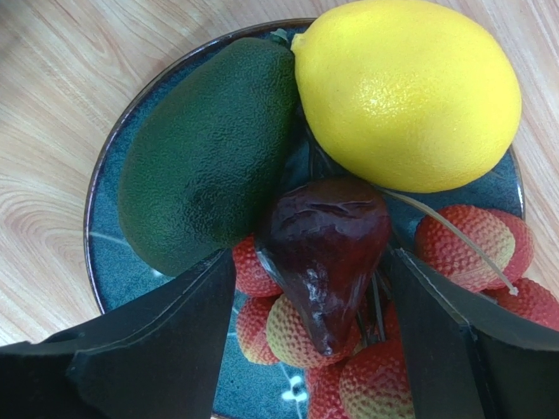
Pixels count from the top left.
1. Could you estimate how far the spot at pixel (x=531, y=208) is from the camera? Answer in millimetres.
Around 222 millimetres
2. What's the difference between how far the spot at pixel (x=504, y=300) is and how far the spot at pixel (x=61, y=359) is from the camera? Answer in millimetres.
Around 118 millimetres
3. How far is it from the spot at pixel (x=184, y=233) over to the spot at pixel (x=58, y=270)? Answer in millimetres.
Around 112 millimetres
